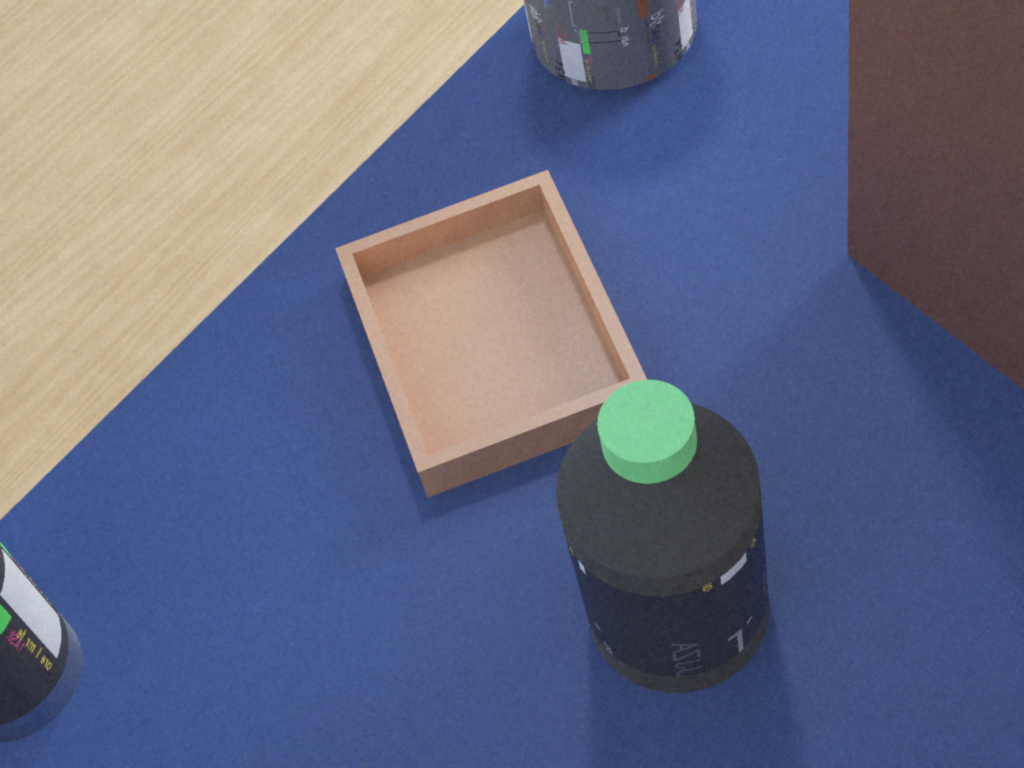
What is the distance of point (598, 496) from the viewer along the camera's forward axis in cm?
57.3

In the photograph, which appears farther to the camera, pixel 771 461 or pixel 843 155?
pixel 843 155

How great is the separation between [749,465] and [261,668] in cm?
21.4

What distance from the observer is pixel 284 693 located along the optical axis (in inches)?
26.57

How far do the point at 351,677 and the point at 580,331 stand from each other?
17.1cm

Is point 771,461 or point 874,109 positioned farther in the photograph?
point 771,461

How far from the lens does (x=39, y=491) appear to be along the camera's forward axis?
0.74m

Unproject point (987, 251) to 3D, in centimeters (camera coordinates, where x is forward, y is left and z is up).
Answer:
(65.3, -17.3, 4.8)

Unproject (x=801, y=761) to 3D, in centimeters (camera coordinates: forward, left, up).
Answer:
(63.0, -10.2, -13.2)

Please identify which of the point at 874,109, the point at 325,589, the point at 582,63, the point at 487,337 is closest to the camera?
the point at 874,109

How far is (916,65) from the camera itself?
0.61 m

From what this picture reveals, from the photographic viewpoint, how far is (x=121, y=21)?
2.10 metres

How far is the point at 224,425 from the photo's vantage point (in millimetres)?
745

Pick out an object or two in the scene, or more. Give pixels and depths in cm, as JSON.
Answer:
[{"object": "bottle", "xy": [666, 538], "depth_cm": 56.8}]

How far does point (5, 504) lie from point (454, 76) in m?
1.07

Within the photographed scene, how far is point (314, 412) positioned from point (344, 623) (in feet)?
0.32

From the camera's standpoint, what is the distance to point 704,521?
0.57 meters

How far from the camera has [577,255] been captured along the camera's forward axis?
73.9 cm
